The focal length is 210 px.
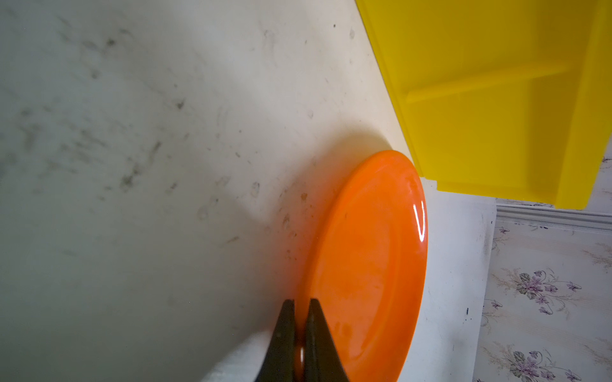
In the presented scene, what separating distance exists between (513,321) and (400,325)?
2.567ft

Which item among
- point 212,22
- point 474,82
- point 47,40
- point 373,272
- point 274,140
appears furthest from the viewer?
point 373,272

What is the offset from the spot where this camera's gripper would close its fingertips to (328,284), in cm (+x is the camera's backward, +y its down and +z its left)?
(-2.3, -0.2, -1.5)

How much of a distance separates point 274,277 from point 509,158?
16.3 cm

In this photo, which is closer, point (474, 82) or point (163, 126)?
point (163, 126)

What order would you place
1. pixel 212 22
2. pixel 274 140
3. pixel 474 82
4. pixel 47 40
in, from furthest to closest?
pixel 474 82
pixel 274 140
pixel 212 22
pixel 47 40

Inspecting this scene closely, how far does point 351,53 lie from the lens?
12.0cm

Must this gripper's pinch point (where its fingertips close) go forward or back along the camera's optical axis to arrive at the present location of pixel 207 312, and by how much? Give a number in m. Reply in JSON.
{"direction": "back", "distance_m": 0.019}

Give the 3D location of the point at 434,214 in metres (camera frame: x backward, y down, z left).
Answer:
(-0.247, 0.028, -0.153)

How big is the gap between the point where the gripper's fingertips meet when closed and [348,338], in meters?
0.06

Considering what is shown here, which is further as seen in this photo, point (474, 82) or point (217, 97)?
point (474, 82)

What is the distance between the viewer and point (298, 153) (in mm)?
99

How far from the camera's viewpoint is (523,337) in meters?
0.62

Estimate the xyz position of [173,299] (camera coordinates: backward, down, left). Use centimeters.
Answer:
(-6.7, 3.2, 4.0)

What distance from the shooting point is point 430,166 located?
0.600 ft

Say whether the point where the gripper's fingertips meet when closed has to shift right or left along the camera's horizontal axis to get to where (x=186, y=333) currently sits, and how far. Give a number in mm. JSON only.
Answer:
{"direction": "left", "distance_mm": 37}

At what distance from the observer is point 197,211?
2.76 inches

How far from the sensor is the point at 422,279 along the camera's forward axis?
178 mm

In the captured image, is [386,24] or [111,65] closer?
[111,65]

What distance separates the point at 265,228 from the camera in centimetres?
9.0

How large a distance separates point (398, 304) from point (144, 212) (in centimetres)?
18.3

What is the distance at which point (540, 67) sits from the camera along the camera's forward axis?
96 millimetres

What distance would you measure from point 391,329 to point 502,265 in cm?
82.2

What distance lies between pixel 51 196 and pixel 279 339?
2.69 inches

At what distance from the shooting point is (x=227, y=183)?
0.08m

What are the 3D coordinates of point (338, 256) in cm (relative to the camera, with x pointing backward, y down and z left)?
(-12.1, 3.6, -2.1)

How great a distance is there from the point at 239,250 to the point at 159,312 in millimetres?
29
